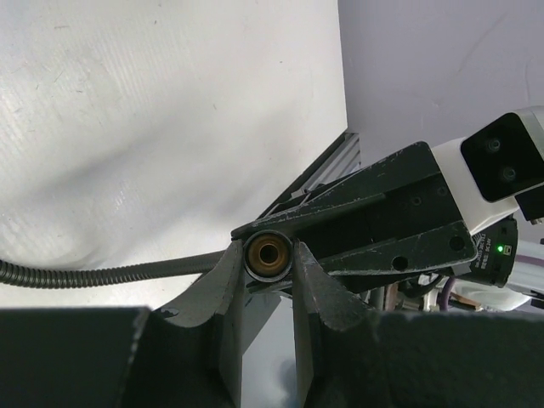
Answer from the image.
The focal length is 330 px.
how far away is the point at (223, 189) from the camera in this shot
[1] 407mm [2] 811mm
[1] 407mm
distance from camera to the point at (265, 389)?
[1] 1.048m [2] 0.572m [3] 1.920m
[2] 0.572m
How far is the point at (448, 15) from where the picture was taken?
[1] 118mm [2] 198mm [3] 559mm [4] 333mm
[3] 559mm
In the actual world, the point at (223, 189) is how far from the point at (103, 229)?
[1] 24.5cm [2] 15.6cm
[2] 15.6cm
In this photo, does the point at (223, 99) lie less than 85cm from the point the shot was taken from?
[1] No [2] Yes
[2] Yes
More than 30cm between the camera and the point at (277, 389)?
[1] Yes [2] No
[1] Yes
